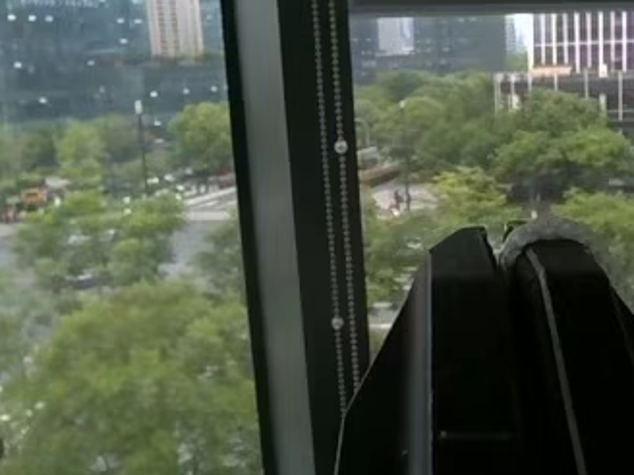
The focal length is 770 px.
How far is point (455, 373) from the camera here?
0.07 m

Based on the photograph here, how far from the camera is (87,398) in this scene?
2.655ft

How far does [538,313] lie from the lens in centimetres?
7.4

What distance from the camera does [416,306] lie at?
79 millimetres

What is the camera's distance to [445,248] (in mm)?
91

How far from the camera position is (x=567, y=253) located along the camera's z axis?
82 mm

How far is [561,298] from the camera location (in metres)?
0.07

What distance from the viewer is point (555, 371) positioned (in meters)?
0.07

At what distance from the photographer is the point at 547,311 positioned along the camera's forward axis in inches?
2.86
